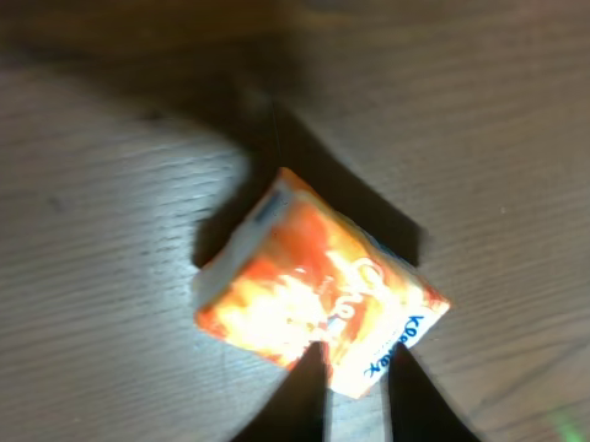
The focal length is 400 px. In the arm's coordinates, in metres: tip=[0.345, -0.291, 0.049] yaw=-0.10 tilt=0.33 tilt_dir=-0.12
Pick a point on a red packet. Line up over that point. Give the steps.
Red packet: pixel (302, 284)
Spot straight below the gripper: (325, 307)
Error right in the image ≈ -0.006 m
Error up in the image ≈ 0.008 m
Image right, in the arm's axes = (cos(yaw), sin(yaw)) = (cos(-0.10), sin(-0.10)) = (0.995, -0.100)
Image up, in the arm's axes = (-sin(yaw), cos(yaw)) = (0.100, 0.995)
Move = error right × image right + error up × image up = -0.006 × (0.995, -0.100) + 0.008 × (0.100, 0.995) = (-0.005, 0.009) m
Goal = tip + move = (0.345, -0.291) + (-0.005, 0.009) = (0.340, -0.282) m
Distance to move = √((-0.005)² + 0.009²) = 0.010 m
Lined up to begin with (within 0.02 m)? 0.010 < 0.02, so yes
